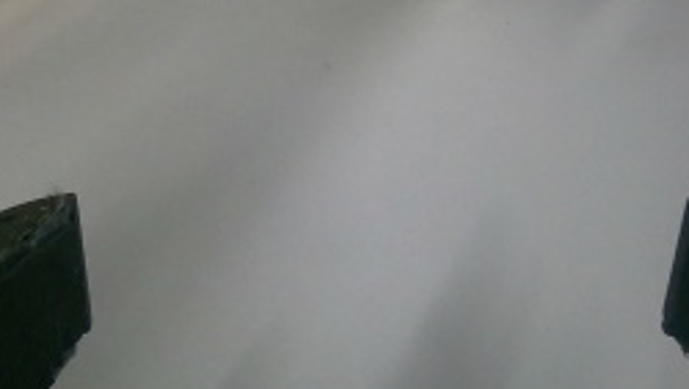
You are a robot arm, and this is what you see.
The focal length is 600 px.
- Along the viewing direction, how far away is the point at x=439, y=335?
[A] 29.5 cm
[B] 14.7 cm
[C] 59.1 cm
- [B]
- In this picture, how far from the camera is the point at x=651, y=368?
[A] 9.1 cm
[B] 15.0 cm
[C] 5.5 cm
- [B]
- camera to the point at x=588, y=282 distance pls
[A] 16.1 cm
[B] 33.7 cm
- [A]
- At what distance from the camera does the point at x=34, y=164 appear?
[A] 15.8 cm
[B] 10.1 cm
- [A]
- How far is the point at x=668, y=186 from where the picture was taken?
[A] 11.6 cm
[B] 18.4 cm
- [B]
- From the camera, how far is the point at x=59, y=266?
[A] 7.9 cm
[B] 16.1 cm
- [A]
